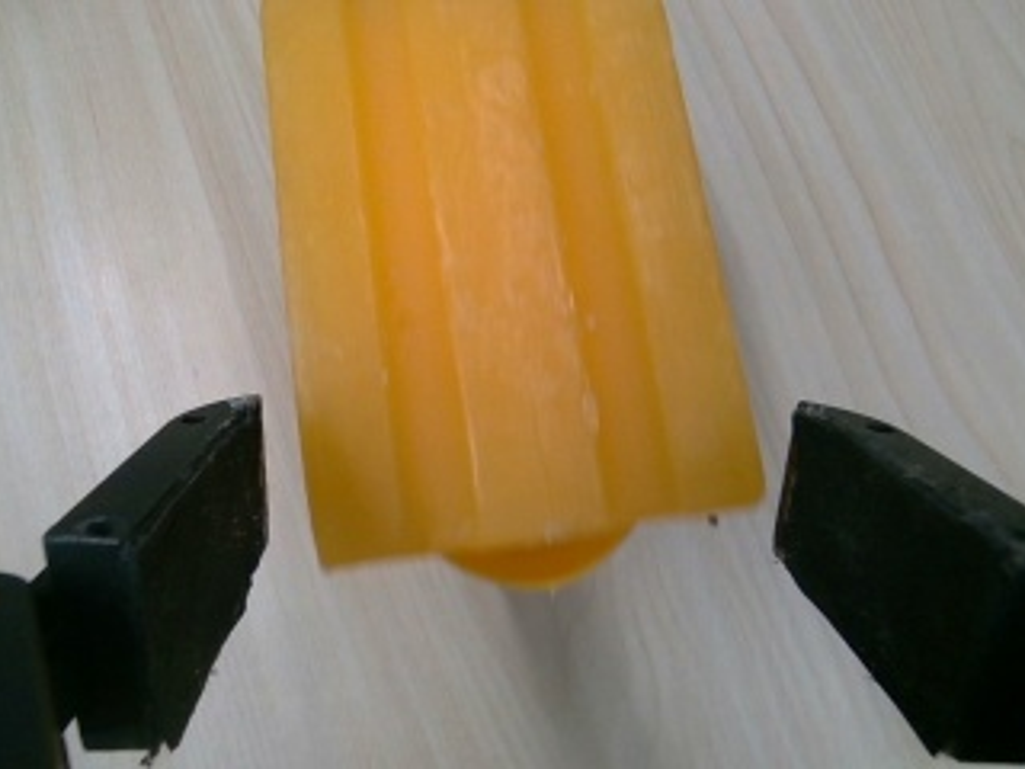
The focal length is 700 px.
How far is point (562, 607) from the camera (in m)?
0.184
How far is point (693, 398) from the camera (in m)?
0.106
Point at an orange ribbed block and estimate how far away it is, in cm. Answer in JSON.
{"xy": [523, 392], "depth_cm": 10.6}
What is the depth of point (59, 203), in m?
0.205
